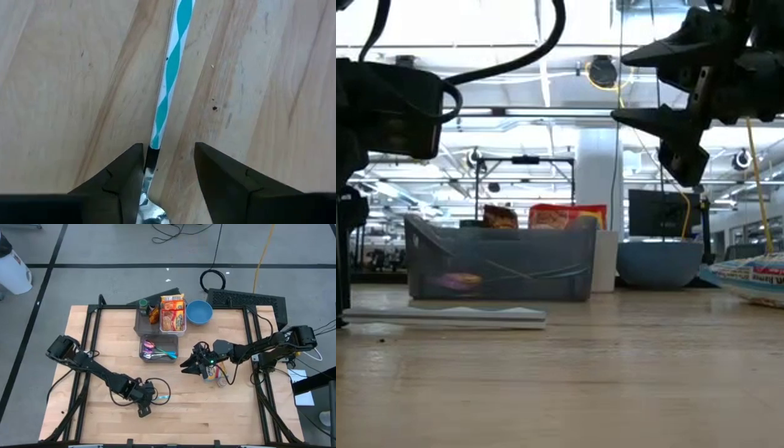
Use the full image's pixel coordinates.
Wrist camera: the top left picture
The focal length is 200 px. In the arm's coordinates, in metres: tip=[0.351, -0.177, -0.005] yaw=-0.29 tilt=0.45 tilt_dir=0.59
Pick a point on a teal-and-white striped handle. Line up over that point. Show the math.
Teal-and-white striped handle: pixel (169, 81)
Where the gripper would land: (167, 149)
Offset right in the picture ≈ 0.000 m
Offset up in the picture ≈ 0.035 m
Picture right, in the arm's axes = (cos(yaw), sin(yaw)) = (cos(-0.29), sin(-0.29)) = (0.958, -0.286)
Picture up, in the arm's axes = (-sin(yaw), cos(yaw)) = (0.286, 0.958)
Move = offset right * picture right + offset up * picture up = 0.000 * (0.958, -0.286) + 0.035 * (0.286, 0.958) = (0.010, 0.034) m
Target = tip + move = (0.351, -0.177) + (0.010, 0.034) = (0.361, -0.143) m
Distance to move = sqrt(0.010^2 + 0.034^2) = 0.035 m
Already lined up (within 0.02 m)? 0.035 >= 0.02, so no
